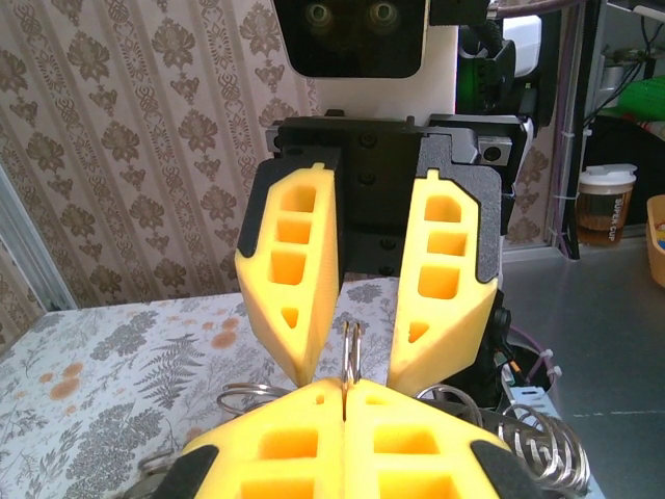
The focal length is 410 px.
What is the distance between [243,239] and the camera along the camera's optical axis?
12.1 centimetres

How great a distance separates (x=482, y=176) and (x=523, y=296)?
0.59m

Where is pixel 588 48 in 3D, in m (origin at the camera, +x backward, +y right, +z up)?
(-0.590, 0.372, 0.297)

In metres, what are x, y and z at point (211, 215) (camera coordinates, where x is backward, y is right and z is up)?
(-0.766, -0.236, 0.065)

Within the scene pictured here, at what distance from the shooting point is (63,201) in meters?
0.76

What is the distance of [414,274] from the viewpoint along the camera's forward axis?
10.9 cm

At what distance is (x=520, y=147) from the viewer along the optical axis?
0.15 m

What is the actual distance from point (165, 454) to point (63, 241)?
0.54m

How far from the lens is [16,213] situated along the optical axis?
29.87 inches

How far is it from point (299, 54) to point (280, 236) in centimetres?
6.0

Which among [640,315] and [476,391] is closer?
[476,391]

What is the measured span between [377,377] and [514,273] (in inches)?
13.11

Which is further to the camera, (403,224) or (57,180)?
(57,180)

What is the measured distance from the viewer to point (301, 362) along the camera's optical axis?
10.1 cm

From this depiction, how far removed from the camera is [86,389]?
0.59m

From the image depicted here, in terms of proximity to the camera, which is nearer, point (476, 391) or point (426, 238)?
point (426, 238)

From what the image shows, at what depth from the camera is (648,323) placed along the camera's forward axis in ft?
1.83
